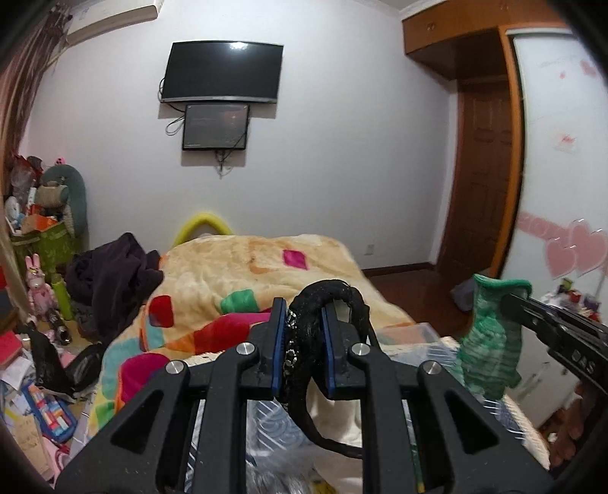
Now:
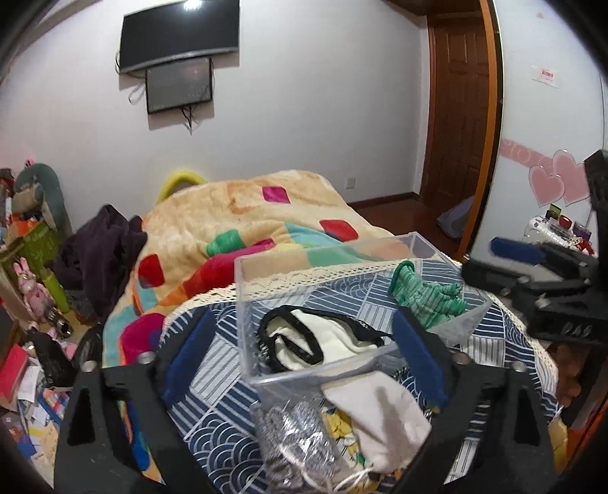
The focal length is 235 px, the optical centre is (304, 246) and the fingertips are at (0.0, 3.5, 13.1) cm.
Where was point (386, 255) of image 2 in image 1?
[395, 338]
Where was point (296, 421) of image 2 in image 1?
[287, 490]
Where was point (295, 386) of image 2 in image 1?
[290, 456]
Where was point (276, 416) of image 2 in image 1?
[268, 480]
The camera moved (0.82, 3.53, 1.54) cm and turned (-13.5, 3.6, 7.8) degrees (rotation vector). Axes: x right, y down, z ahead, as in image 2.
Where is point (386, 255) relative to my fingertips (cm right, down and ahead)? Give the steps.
Same point in image 1: (395, 338)
Lens distortion: too large to triangulate
Estimated depth ≈ 33.8 cm
Right of the camera ≈ 12.3 cm
Down from the camera ≈ 1.5 cm
Offset = (right, down, depth) - fingertips = (12.3, 1.5, 33.8) - (0.0, 3.5, 13.1) = (12.3, -2.0, 20.7) cm
Is that point where the fingertips would close? no
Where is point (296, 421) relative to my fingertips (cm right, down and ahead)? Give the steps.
Same point in image 1: (287, 490)
Lens distortion: too large to triangulate
Estimated depth ≈ 14.2 cm
Right of the camera ≈ -0.6 cm
Down from the camera ≈ 13.4 cm
Offset = (right, down, depth) - fingertips = (-0.6, 13.4, 14.2) - (0.0, 3.5, 13.1) = (-0.6, 9.9, 1.1) cm
Is that point where the fingertips would close? no
